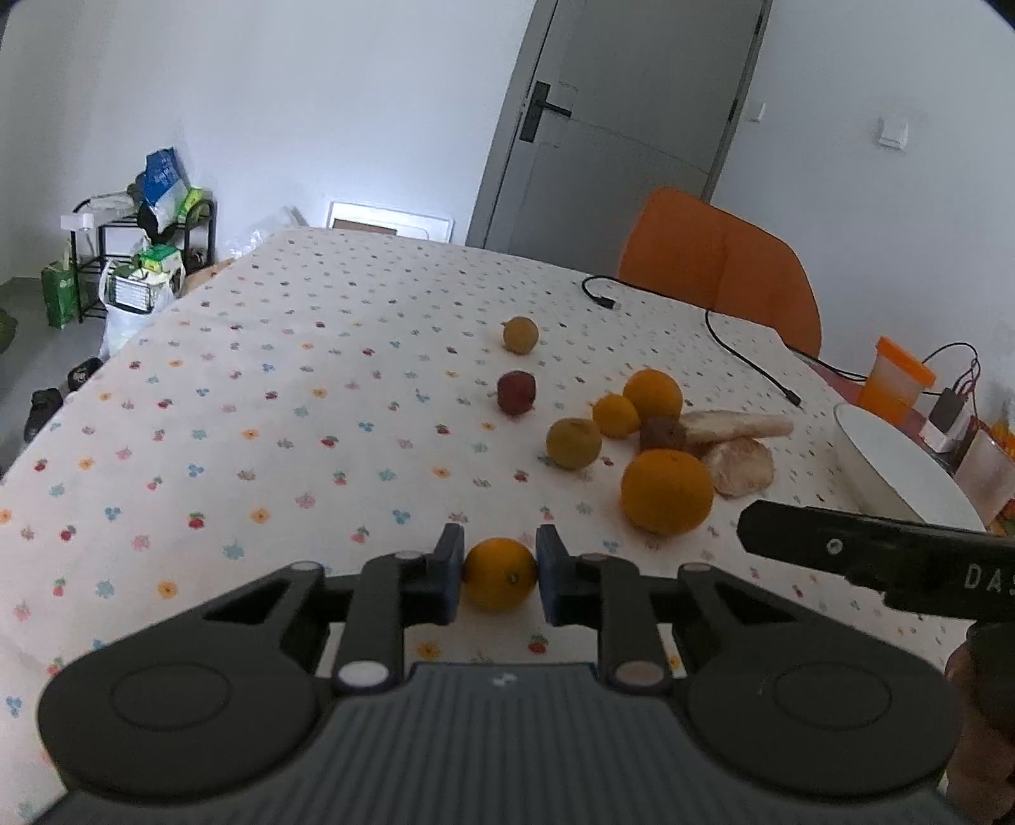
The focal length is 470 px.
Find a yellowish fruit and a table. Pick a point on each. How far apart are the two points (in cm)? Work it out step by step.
Yellowish fruit: at (521, 334), depth ≈ 31.5 cm
Table: at (266, 394), depth ≈ 21.2 cm
Gap across the image ≈ 13.6 cm
Depth gap = 31.5 - 21.2 = 10.3 cm
Total distance = √(gap across the image² + depth gap²) = √(13.6² + 10.3²) = 17.1 cm
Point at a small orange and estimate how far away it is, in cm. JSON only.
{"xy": [500, 573], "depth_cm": 13.1}
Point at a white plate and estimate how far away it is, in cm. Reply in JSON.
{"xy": [889, 457], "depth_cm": 34.5}
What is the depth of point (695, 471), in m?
0.20
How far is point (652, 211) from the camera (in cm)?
70.1
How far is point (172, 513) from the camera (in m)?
0.14
